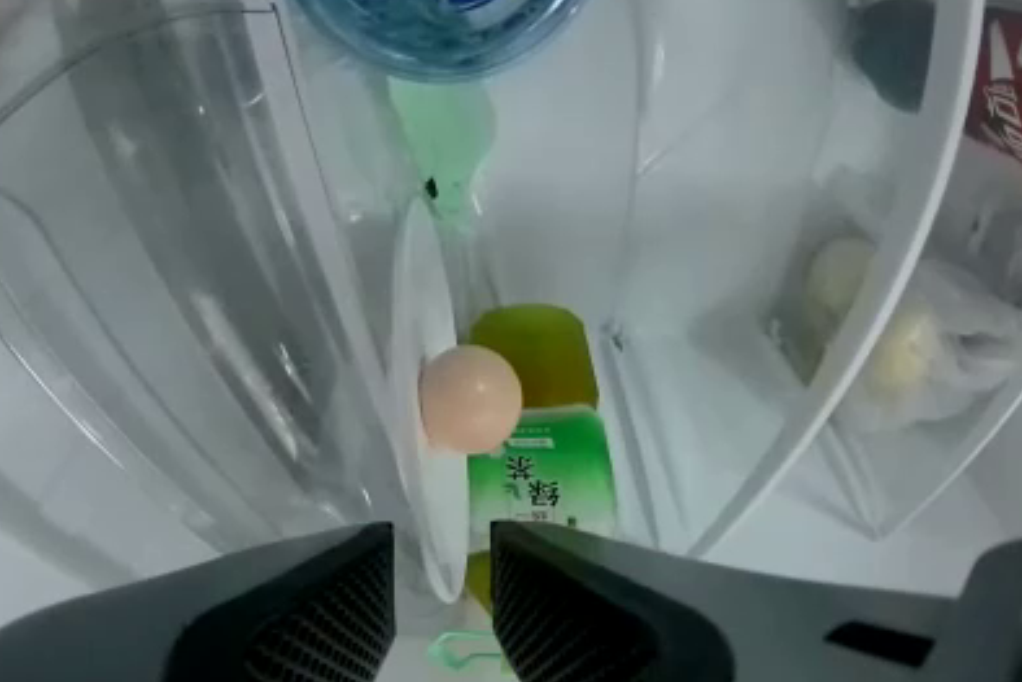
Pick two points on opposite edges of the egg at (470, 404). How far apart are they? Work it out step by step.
Physical span ≈ 4.1 cm
Edge pixels: (470, 346), (470, 455)
Span in pixels = 455 − 346 = 109 px
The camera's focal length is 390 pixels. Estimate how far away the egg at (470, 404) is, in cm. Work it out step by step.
Distance = focal length × physical span / span in pixels = 390 × 4.1 / 109 = 14.7 cm
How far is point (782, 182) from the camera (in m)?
0.315
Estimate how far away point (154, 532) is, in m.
0.176
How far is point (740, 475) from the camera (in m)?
0.296
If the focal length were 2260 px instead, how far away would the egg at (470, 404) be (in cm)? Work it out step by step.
Distance = focal length × physical span / span in pixels = 2260 × 4.1 / 109 = 85.0 cm
